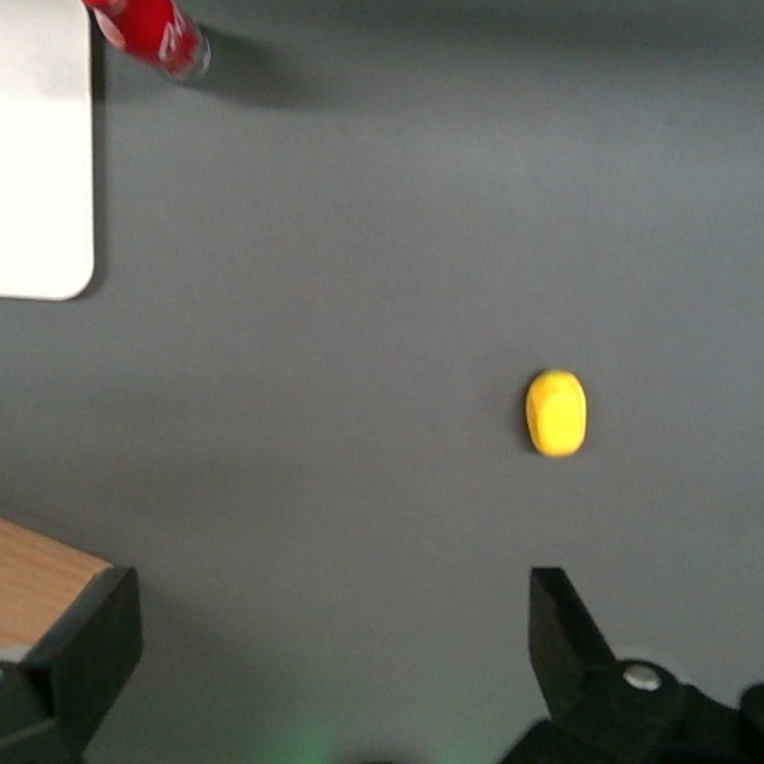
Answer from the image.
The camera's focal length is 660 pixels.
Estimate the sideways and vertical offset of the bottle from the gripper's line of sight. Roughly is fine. left: 6 inches, up: 9 inches
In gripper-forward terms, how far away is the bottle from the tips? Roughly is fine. approximately 12 inches
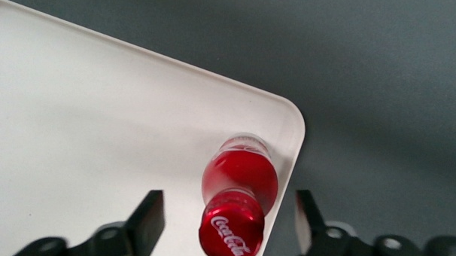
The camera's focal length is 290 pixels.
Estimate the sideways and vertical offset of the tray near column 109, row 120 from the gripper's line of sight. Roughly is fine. left: 5 inches, up: 1 inch
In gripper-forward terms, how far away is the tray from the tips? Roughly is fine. approximately 6 inches
